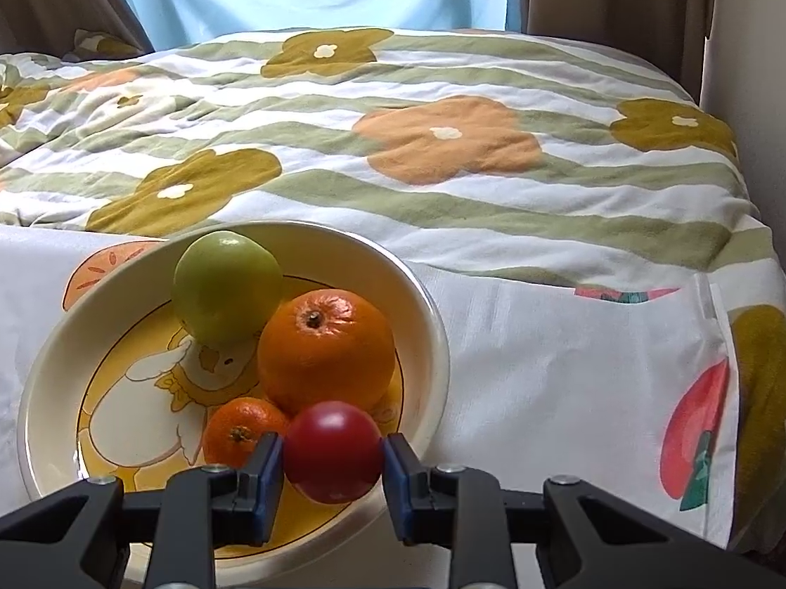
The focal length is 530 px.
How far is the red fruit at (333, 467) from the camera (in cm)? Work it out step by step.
Actual span ≈ 2.8 cm
Endpoints: (333, 401), (333, 504)
Apparent span = 504 - 401 = 103 px
Distance from the camera = focal length * actual span / apparent span = 530 * 2.8 / 103 = 14.4 cm
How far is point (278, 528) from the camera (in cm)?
19.0
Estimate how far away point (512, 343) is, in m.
0.245
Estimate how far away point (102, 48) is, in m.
1.450
